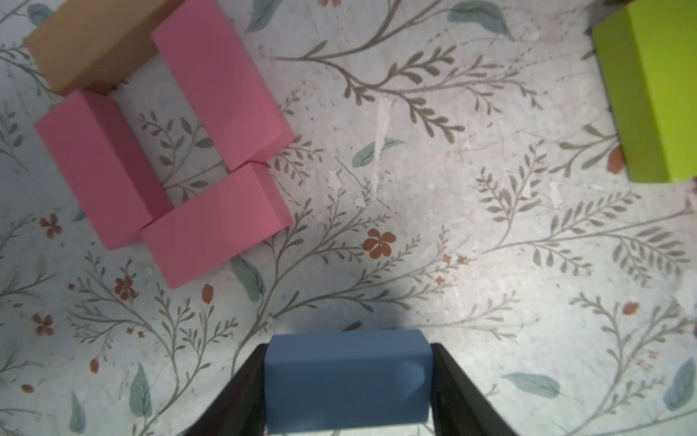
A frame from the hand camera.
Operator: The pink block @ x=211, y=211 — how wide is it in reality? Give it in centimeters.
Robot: 2.9 cm
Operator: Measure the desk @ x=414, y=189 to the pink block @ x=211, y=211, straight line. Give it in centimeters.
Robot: 8.9 cm
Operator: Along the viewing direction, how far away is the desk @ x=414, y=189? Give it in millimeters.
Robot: 109 mm
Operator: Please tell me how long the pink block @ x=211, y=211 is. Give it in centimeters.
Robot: 6.2 cm
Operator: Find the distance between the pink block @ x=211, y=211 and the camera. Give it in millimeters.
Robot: 104 mm
